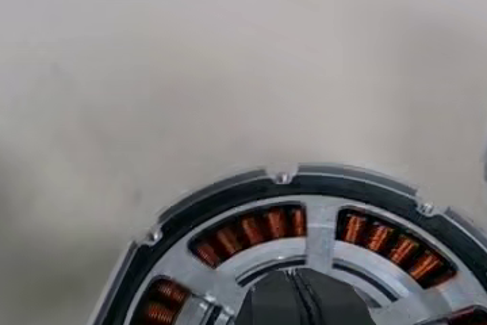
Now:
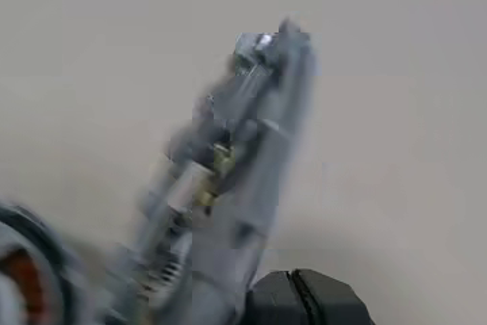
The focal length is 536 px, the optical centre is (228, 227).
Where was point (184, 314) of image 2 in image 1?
moved
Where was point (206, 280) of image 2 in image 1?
moved
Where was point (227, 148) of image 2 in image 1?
moved
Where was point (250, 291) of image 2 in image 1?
on the gripper
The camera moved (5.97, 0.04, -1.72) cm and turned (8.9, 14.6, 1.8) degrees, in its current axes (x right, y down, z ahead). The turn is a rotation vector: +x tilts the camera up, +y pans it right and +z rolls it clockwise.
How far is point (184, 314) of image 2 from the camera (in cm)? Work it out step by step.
Same point in image 1: it moved, so can't triangulate
Depth by eye ≈ 7.4 cm
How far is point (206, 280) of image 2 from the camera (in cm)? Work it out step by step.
Same point in image 1: it moved, so can't triangulate
Depth by eye ≈ 7.6 cm
